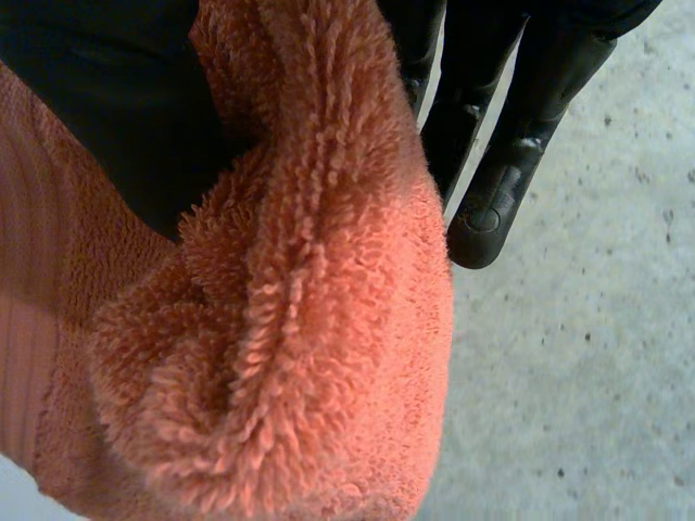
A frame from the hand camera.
Q1. How far away from the viewer does the surface at column 615, row 377 sit? In centimetres, please. Answer in JSON.
A1. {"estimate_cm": 41.3}

Q2. How far does the camera sit from the surface at column 673, row 162? In centimetres, please. Answer in JSON.
A2. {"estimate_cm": 46.5}

Q3. Estimate depth: the surface at column 566, row 331. In centimetres, please. Answer in JSON.
A3. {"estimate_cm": 42.5}

Q4. From the surface at column 566, row 331, how far is the surface at column 620, row 299? In centimetres, please. Answer in JSON.
A4. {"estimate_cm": 6.8}

